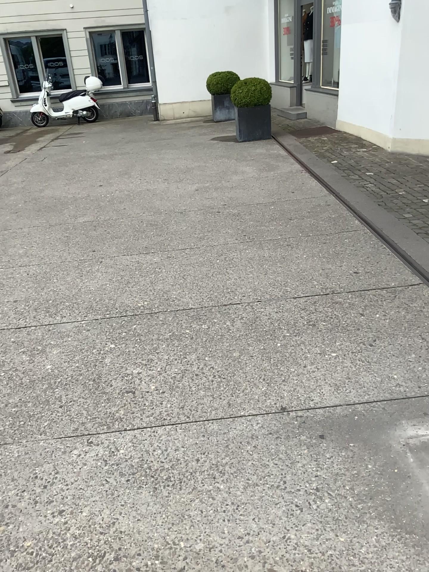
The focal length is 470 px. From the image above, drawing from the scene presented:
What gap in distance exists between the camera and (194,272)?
12.3 feet

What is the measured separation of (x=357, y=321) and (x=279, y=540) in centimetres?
155

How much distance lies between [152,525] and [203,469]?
0.31 metres

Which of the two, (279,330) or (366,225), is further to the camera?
(366,225)

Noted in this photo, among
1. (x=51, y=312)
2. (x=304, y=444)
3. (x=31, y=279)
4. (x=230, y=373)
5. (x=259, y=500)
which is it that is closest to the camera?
(x=259, y=500)

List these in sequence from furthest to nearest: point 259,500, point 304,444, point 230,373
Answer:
point 230,373
point 304,444
point 259,500

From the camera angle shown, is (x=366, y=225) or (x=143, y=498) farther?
(x=366, y=225)

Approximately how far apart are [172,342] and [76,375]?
0.59 metres

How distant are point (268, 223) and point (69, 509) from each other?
3280mm

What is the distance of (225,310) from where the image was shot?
318 cm

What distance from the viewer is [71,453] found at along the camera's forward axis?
83.5 inches

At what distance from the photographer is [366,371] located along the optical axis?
2.47 meters

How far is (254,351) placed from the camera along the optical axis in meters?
2.73

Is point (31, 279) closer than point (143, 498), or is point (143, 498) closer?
point (143, 498)

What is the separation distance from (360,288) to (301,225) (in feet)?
4.30

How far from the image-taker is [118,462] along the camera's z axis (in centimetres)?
205

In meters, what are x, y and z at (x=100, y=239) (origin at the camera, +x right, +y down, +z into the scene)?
(-1.10, -0.40, 4.63)

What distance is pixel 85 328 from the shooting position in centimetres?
311

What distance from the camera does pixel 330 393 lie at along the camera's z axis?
234 cm

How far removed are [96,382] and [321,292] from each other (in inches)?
64.1

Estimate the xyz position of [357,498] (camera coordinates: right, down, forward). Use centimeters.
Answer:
(54, 82, 179)

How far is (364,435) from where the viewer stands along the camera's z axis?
6.78ft

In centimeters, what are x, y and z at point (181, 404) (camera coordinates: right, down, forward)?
(-16, 62, 236)
